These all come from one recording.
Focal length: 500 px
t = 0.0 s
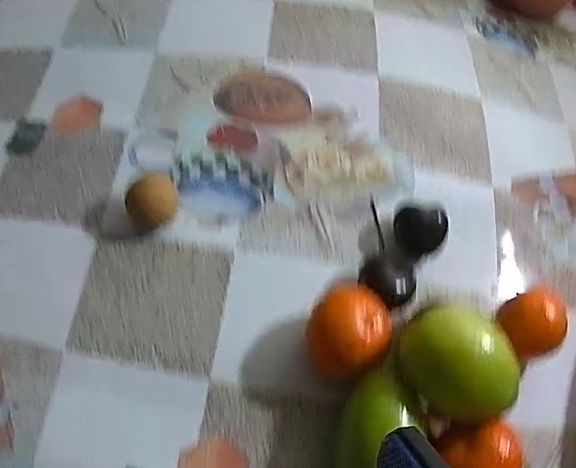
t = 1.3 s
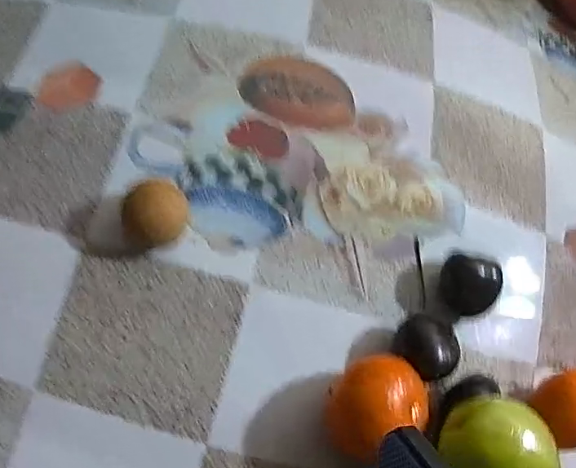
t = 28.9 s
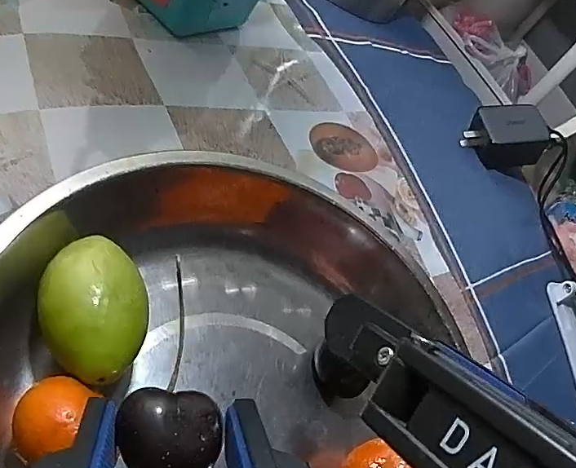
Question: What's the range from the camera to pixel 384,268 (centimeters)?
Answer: The image puts pixel 384,268 at a depth of 24.0 cm.

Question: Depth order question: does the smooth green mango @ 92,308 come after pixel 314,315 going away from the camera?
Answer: Nope.

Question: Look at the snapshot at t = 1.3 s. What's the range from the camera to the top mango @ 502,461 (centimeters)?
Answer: The top mango @ 502,461 is at a depth of 13.2 cm.

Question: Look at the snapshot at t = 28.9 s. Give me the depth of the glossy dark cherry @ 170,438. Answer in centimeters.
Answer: The camera is separated from the glossy dark cherry @ 170,438 by 10.5 cm.

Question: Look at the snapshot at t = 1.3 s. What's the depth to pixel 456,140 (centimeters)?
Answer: From the lens, pixel 456,140 is about 23.2 cm away.

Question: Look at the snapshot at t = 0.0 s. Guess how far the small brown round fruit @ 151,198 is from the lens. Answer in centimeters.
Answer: The small brown round fruit @ 151,198 is at a depth of 21.9 cm.

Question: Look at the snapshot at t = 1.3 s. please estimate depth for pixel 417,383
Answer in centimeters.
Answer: Measured from the camera, pixel 417,383 is 16.1 cm away.

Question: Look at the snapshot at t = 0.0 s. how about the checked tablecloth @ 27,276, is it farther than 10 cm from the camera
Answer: Yep.

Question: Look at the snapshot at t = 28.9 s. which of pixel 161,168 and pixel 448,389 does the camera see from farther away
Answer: Comparing how far pixel 161,168 and pixel 448,389 are from the camera, the farther is pixel 161,168.

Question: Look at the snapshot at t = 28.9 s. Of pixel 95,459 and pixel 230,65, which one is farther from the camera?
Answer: Between pixel 230,65 and pixel 95,459, the one lying at greater depth is pixel 230,65.

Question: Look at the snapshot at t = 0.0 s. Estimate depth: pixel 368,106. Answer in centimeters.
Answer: Pixel 368,106 is at a depth of 27.9 cm.

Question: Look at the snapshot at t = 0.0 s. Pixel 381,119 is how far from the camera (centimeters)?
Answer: Pixel 381,119 lies at roughly 27.6 cm from the camera.

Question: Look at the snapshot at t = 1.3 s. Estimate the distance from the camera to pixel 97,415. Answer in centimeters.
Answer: The camera is separated from pixel 97,415 by 16.1 cm.

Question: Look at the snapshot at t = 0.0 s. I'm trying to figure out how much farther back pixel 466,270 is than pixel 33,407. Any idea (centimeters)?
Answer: Along the optical axis, pixel 466,270 is offset behind pixel 33,407 by 5.2 cm.

